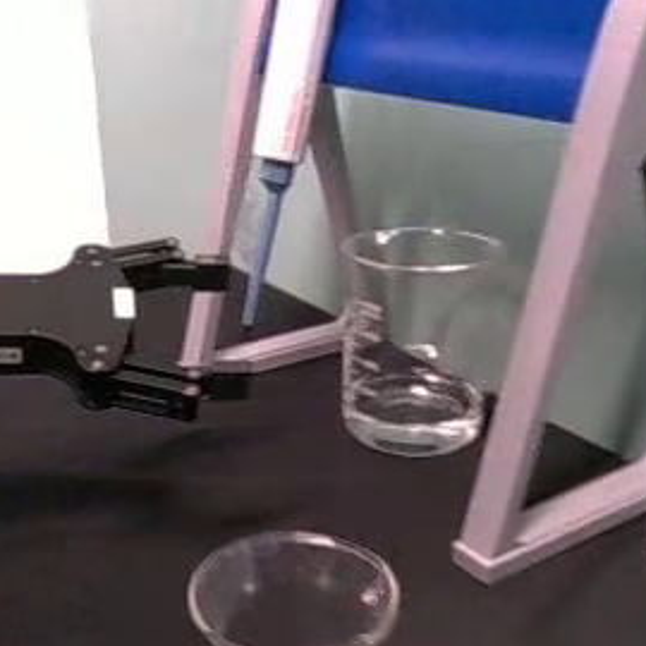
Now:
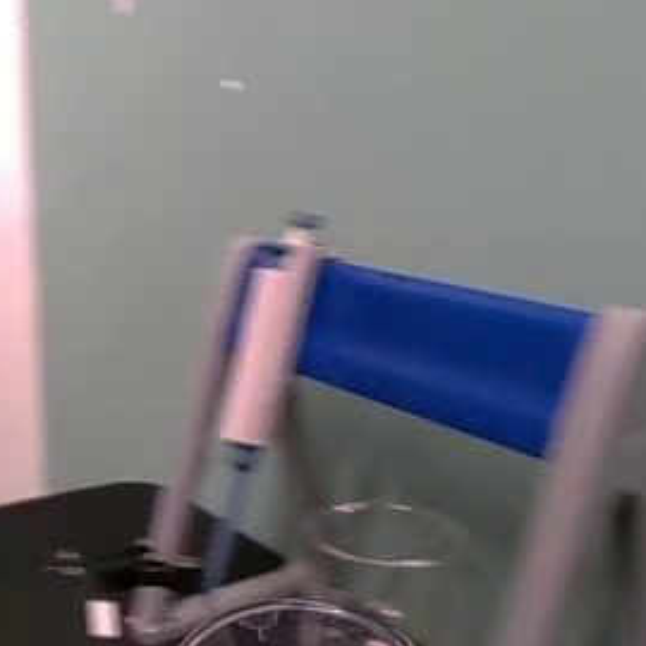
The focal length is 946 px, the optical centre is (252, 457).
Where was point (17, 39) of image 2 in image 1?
out of view
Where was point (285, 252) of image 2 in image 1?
out of view
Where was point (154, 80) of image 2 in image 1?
out of view
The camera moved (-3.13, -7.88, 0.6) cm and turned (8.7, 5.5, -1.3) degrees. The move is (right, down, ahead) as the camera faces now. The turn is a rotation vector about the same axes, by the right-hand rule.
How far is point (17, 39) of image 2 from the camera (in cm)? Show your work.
Same point in image 1: out of view, so can't triangulate
Estimated depth ≈ 97.6 cm
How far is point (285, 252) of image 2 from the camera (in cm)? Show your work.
Same point in image 1: out of view, so can't triangulate
Estimated depth ≈ 53.3 cm
